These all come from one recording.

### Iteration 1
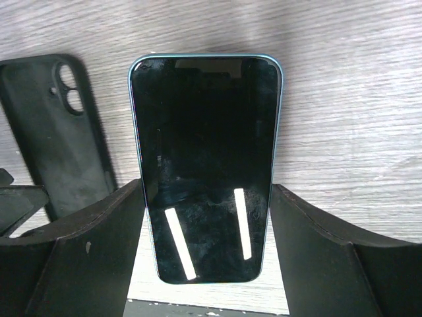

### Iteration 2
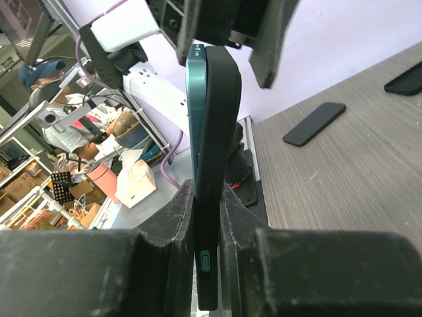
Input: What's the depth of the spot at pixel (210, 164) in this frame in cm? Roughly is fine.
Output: roughly 10 cm
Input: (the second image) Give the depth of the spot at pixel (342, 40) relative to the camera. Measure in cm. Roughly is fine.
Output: roughly 68 cm
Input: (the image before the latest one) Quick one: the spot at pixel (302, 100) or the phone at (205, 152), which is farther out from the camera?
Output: the spot at pixel (302, 100)
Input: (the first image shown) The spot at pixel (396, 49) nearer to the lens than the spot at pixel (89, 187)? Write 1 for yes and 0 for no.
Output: 1
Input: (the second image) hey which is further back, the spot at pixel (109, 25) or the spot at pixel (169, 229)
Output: the spot at pixel (109, 25)
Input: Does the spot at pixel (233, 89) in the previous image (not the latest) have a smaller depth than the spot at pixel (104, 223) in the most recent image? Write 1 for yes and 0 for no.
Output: 1
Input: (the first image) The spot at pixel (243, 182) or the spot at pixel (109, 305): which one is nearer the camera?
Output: the spot at pixel (109, 305)
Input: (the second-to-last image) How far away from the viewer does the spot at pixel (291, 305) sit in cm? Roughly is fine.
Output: roughly 11 cm
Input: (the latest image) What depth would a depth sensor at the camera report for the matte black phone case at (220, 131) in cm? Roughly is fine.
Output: roughly 10 cm
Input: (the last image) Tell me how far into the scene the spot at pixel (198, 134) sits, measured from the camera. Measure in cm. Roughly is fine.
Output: roughly 10 cm
